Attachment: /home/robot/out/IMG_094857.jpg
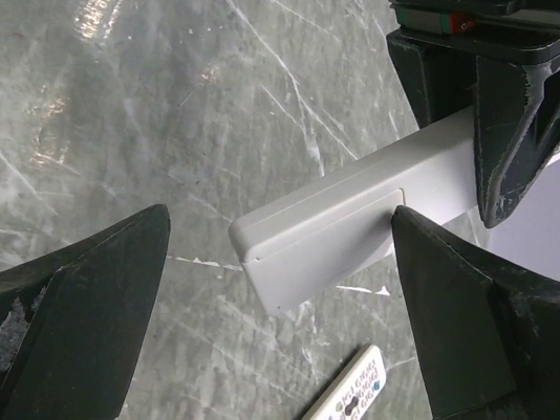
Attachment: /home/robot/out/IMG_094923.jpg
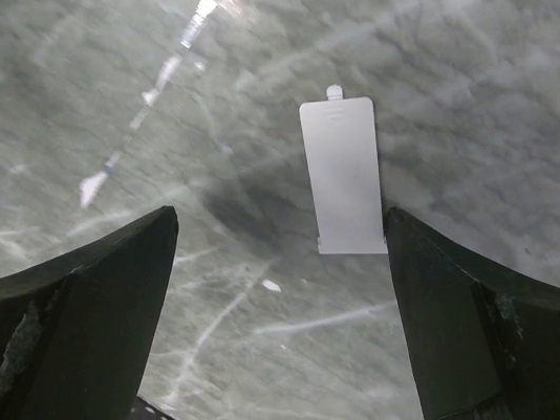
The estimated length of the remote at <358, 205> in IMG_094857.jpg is 93 millimeters.
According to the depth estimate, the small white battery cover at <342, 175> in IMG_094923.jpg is 147 millimeters from the camera.
